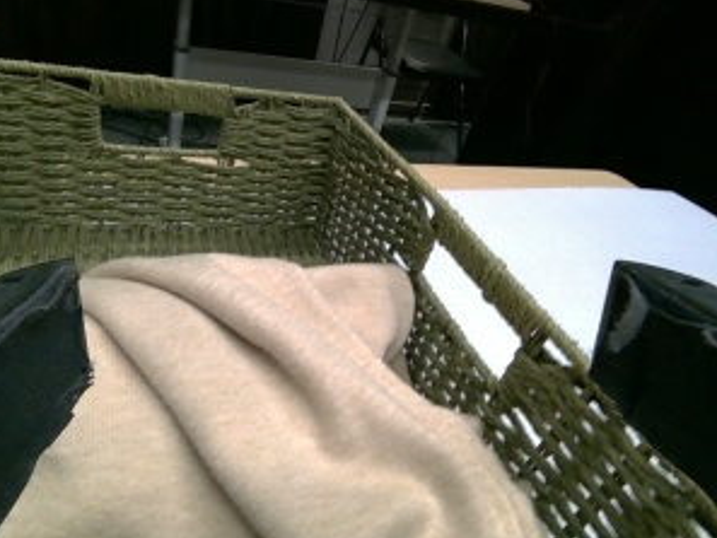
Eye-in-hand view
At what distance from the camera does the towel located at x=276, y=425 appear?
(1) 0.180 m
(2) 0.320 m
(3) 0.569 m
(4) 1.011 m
(1)
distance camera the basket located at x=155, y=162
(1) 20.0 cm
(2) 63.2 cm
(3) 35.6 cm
(3)
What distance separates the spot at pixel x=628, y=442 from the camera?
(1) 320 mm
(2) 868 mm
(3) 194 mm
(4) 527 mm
(3)
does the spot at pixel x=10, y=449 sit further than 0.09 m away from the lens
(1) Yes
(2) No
(2)
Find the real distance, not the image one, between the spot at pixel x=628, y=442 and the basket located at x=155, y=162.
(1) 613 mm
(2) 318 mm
(2)
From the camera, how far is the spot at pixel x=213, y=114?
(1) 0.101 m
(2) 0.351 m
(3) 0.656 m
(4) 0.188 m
(2)
